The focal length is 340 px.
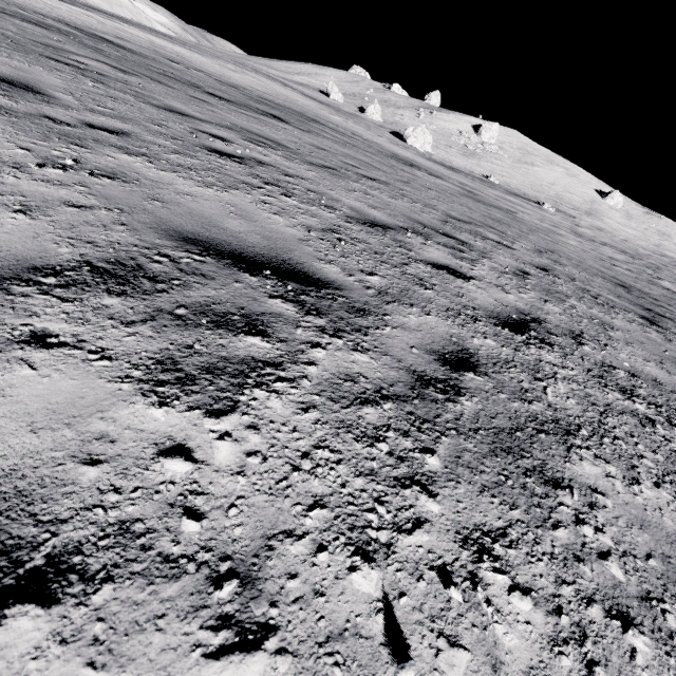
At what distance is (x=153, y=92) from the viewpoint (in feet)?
21.1

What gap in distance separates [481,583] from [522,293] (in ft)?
13.0

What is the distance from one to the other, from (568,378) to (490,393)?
105 cm

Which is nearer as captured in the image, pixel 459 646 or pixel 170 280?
pixel 459 646

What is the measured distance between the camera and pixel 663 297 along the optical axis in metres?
12.0

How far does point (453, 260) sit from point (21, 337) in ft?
13.7

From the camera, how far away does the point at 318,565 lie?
948mm

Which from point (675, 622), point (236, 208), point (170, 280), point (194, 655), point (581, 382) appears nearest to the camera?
point (194, 655)

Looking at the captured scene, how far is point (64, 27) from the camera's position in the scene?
34.3ft

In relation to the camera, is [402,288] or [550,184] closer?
[402,288]

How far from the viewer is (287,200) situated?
3.79 meters

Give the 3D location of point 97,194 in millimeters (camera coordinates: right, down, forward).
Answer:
(-1598, -952, 2248)

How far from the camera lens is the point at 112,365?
4.09 feet

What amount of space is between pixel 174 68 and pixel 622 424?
16.1 m

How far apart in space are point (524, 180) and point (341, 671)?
6047 centimetres

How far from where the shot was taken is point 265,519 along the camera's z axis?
1000mm

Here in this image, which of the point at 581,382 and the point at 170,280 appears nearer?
the point at 170,280

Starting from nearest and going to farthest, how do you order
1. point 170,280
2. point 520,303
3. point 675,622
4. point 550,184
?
point 675,622 → point 170,280 → point 520,303 → point 550,184

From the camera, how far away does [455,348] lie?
230cm

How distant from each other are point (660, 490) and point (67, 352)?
2.85m

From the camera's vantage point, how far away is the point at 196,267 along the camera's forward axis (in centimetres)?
194

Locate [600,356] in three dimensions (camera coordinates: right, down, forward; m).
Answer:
(2.57, 0.18, 3.31)

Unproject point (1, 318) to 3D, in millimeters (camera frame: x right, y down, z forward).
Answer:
(-1250, -73, 1256)
